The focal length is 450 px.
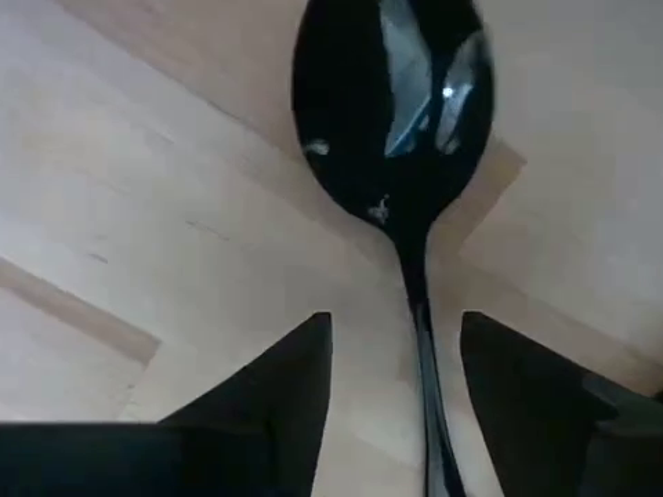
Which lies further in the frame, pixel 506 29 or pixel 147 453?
pixel 506 29

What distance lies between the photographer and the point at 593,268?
10.7cm

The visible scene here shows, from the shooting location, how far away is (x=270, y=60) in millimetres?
92

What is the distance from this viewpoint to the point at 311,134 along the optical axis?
9.5 cm

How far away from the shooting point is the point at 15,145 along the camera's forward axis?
0.327 feet

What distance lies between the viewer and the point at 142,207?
0.342ft

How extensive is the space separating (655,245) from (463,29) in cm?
7.0

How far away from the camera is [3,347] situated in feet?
0.39

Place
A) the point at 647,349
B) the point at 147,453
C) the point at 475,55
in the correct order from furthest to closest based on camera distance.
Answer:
1. the point at 647,349
2. the point at 475,55
3. the point at 147,453

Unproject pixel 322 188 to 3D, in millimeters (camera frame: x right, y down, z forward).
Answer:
(-2, -14, 102)

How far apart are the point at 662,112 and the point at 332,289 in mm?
84

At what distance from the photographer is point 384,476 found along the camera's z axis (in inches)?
5.31

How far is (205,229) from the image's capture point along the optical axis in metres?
0.11

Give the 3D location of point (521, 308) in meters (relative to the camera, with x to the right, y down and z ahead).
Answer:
(0.049, 0.015, 0.112)

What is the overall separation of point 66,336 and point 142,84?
0.07 meters

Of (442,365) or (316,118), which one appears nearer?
(316,118)

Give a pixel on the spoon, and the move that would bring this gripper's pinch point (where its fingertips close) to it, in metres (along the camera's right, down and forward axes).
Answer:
(394,124), offset (-0.002, -0.044, -0.017)

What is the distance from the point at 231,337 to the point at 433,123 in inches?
2.86
